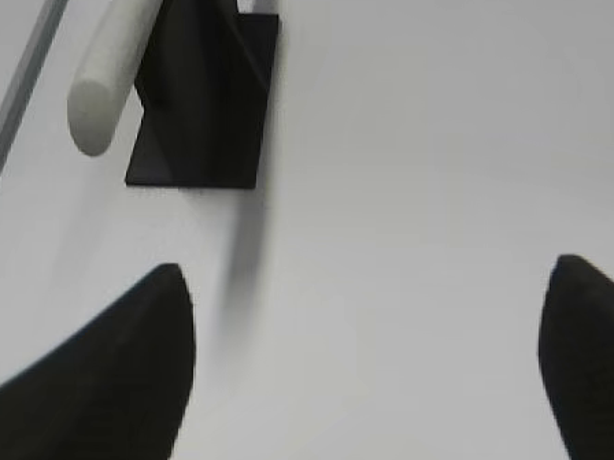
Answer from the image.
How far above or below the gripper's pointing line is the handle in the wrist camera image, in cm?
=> 0.1 cm up.
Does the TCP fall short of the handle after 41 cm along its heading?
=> No.
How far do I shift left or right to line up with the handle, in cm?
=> 10.3 cm to the left.
